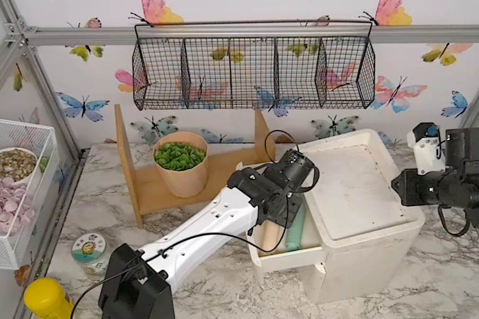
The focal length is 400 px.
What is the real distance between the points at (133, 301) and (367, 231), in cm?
44.6
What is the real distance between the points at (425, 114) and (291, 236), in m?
0.639
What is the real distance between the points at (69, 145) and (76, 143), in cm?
3.0
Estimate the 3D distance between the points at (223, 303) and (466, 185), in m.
0.577
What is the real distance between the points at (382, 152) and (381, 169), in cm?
3.6
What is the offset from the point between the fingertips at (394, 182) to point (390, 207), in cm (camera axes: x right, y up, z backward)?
-1.4, -5.0, 1.5
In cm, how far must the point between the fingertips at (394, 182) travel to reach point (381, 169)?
5.7
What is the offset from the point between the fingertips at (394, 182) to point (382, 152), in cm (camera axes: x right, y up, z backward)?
-1.0, 6.4, -4.3
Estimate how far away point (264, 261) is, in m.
0.754
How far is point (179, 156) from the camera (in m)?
0.940
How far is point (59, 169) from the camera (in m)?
1.202
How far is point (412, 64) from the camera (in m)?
1.054
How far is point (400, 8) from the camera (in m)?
0.938
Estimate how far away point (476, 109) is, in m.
1.112
